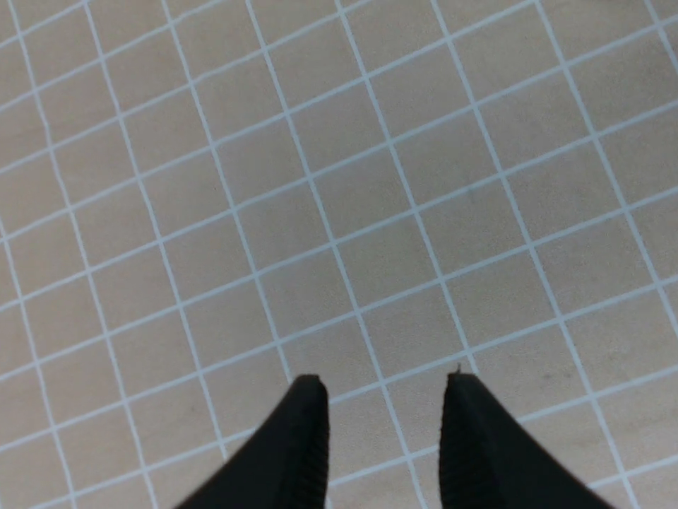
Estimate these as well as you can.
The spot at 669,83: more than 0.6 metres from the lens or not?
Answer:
nope
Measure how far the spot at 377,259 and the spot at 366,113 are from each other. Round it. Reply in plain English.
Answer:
About 0.08 metres apart.
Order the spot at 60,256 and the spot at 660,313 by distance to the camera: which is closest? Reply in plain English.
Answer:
The spot at 660,313.
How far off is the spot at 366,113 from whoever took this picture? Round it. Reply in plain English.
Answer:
Maybe 0.35 metres.
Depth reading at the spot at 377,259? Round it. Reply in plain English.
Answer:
About 0.34 metres.
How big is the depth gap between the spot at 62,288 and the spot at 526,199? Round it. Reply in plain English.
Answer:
My estimate is 0.07 metres.
